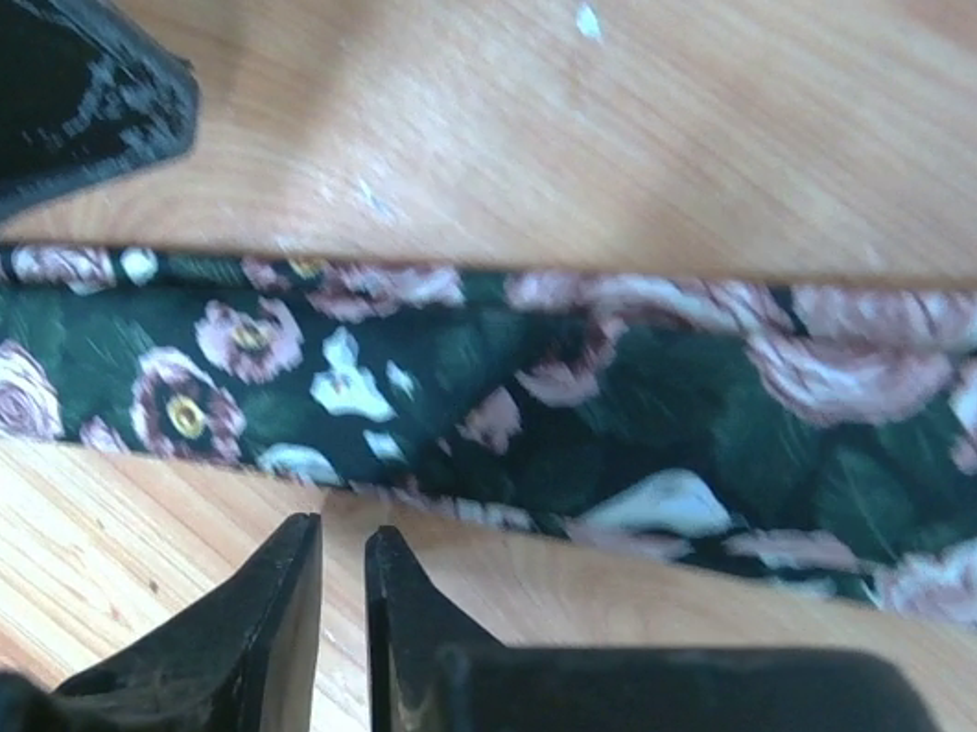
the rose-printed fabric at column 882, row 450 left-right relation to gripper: Right.
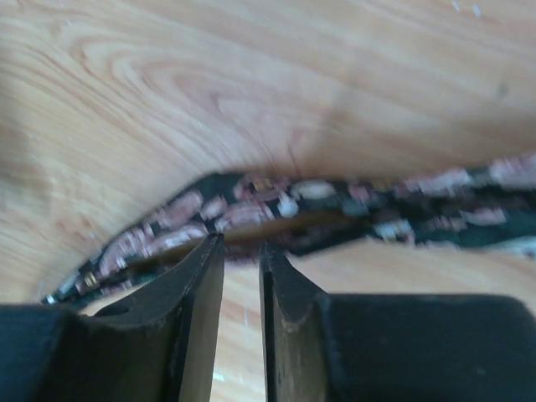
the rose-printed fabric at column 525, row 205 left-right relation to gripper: Right.
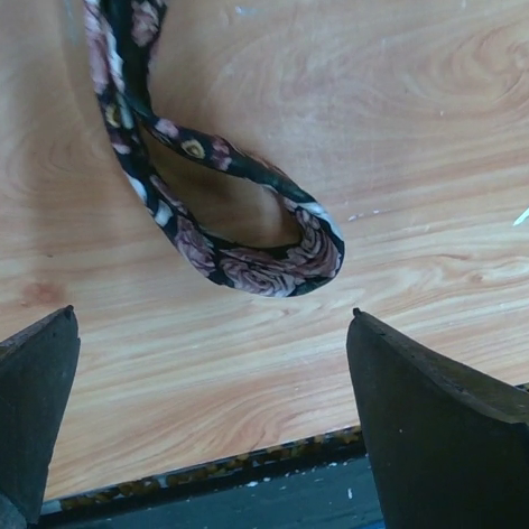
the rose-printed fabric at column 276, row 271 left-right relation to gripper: Right.
